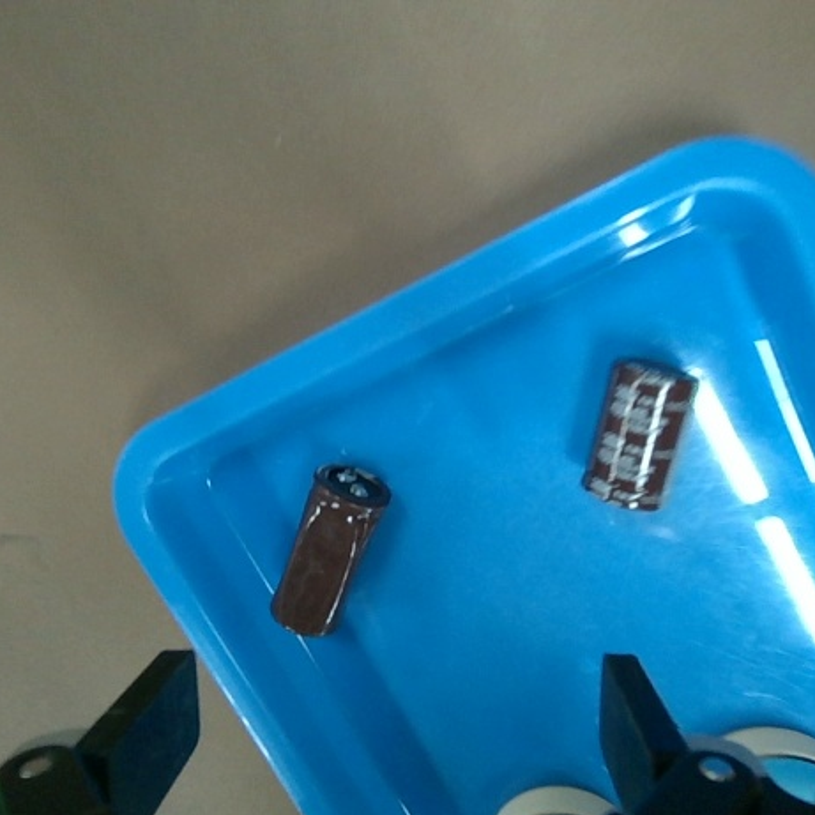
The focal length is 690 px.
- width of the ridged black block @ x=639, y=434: 1 inch
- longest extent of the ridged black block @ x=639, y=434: 2 inches
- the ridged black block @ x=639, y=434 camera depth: 9 inches
